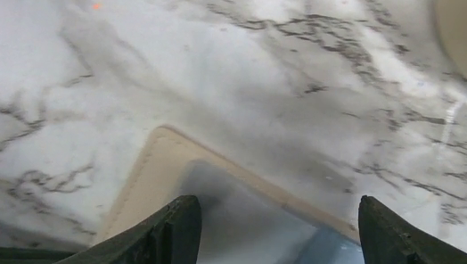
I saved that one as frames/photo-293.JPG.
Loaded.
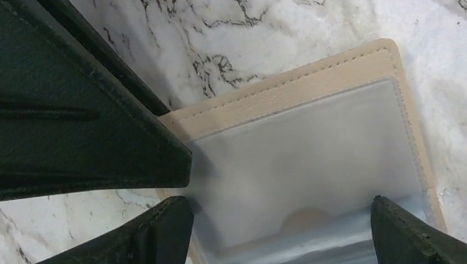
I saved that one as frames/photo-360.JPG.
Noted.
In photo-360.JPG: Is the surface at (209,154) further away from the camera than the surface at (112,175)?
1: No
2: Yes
2
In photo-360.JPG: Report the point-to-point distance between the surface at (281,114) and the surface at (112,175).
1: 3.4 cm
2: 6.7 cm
2
